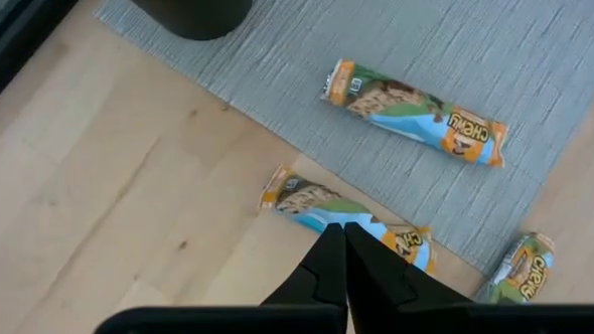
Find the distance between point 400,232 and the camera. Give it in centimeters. 22.1
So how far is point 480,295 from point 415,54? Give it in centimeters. 18.9
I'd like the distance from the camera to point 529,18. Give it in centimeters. 26.3
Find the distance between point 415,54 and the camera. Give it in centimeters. 25.6
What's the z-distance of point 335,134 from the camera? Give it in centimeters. 24.6
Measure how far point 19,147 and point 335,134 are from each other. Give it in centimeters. 22.8
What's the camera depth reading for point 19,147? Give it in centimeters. 23.9
